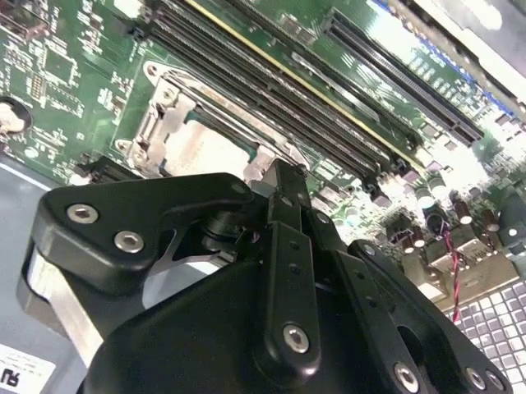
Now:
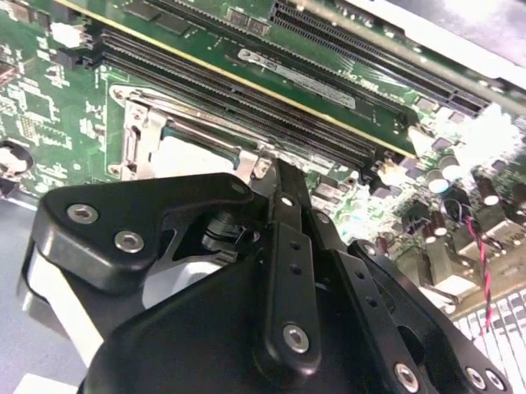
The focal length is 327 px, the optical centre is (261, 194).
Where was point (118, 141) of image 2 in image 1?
[135, 117]
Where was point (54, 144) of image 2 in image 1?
[63, 109]
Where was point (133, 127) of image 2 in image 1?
[157, 106]
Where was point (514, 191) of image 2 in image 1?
[482, 215]
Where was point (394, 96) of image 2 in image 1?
[405, 119]
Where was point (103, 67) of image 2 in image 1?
[144, 42]
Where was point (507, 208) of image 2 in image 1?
[475, 230]
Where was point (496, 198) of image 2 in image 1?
[470, 218]
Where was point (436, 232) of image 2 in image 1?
[415, 244]
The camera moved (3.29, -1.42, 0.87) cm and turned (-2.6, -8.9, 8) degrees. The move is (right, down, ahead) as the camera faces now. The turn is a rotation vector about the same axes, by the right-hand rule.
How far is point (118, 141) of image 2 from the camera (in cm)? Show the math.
Same point in image 1: (135, 117)
Lens distortion: small
Without the rotation = (135, 117) rotated by (2.6, 8.9, -8) degrees = (179, 120)
Disparity in x = 179 - 118 = 61 px
Pixels from centre = 179 - 261 = -82 px
Depth = (focal length · move right - pixels from centre · move ahead) / disparity = (327 · 3.29 - (-82) · 0.87) / 61 = (1075.83 - (-71.34)) / 61 = 1147.17 / 61 = 18.8 cm
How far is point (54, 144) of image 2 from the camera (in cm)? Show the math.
Same point in image 1: (63, 109)
Lens distortion: small
Without the rotation = (63, 109) rotated by (2.6, 8.9, -8) degrees = (115, 124)
Disparity in x = 115 - 54 = 61 px
Pixels from centre = 115 - 261 = -146 px
Depth = (focal length · move right - pixels from centre · move ahead) / disparity = (327 · 3.29 - (-146) · 0.87) / 61 = (1075.83 - (-127.02)) / 61 = 1202.85 / 61 = 19.7 cm
